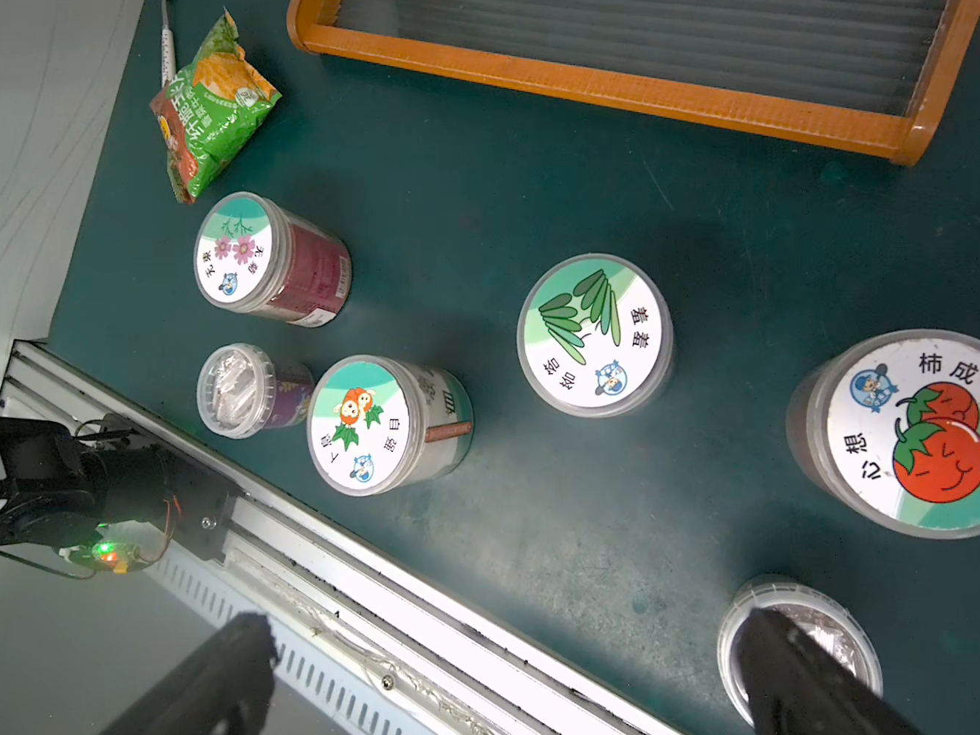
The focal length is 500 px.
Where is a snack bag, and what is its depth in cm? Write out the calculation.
Location: (218, 100)
Edges: (172, 80), (245, 141)
Size in the image = √((245 − 172)² + (141 − 80)²) = 95 px
Actual size ≈ 9.4 cm
Distance from the camera = focal length × actual size ÷ size in the image = 500 × 9.4 ÷ 95 = 49.5 cm
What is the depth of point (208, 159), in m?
0.484
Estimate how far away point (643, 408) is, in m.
0.339
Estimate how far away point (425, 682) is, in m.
0.371
